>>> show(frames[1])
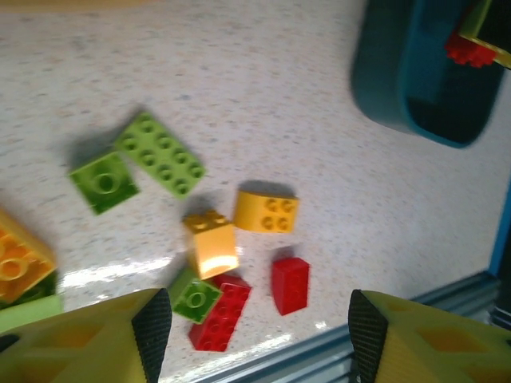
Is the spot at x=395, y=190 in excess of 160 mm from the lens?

Yep.

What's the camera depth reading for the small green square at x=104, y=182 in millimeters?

The depth is 195 mm.

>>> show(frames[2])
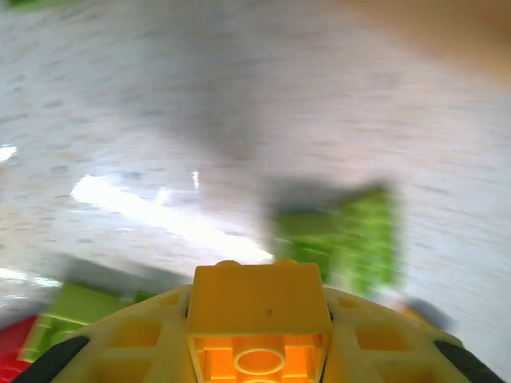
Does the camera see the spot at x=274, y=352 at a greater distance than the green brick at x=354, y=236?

Nope.

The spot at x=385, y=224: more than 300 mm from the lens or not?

Nope.

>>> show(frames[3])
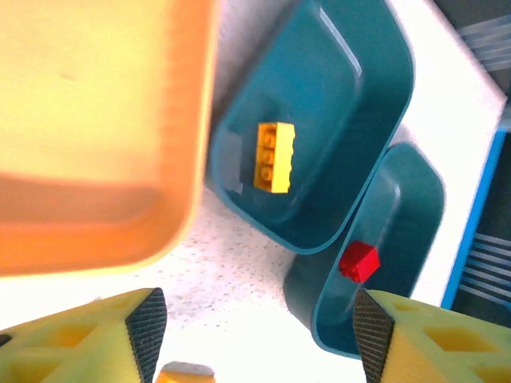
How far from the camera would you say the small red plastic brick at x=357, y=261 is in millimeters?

384 mm, roughly.

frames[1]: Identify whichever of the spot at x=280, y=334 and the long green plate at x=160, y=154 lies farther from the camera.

Looks like the spot at x=280, y=334.

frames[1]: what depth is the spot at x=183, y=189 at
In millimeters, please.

Maybe 231 mm.

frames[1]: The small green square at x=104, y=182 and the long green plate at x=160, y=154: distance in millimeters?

I get 42 mm.

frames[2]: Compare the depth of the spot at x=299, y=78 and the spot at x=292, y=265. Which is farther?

I think the spot at x=299, y=78.

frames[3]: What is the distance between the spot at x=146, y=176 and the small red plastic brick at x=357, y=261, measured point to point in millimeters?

My estimate is 271 mm.

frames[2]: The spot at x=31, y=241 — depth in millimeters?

Around 135 mm.

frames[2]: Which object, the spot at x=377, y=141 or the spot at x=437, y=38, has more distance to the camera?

The farther one is the spot at x=377, y=141.

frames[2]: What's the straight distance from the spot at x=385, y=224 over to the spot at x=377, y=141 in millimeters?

Close to 44 mm.

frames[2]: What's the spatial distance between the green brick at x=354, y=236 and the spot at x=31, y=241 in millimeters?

I'd say 150 mm.

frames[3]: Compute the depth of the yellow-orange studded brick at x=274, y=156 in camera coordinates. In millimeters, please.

The depth is 287 mm.

